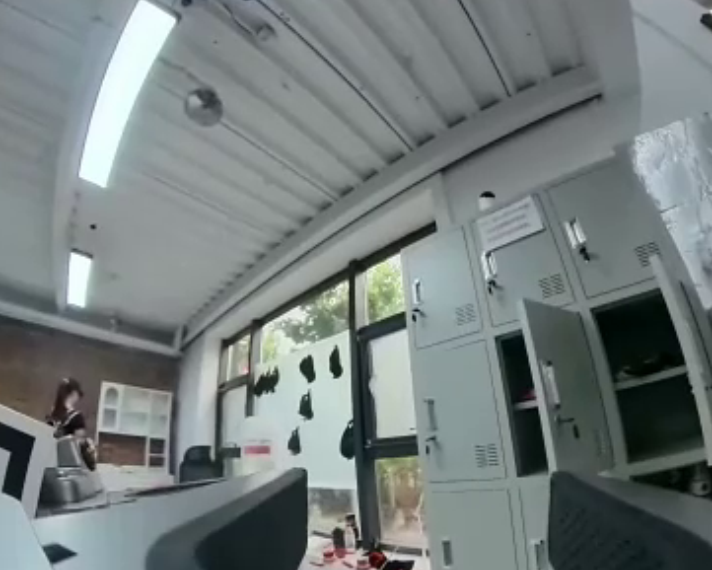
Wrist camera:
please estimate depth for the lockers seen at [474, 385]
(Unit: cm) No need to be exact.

80

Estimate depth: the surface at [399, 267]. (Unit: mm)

2293

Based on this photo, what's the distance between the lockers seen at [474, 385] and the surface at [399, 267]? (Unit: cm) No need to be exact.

155

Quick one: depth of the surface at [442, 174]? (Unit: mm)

1871

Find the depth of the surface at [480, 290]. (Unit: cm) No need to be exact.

91

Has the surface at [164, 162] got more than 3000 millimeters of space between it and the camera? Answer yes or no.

no

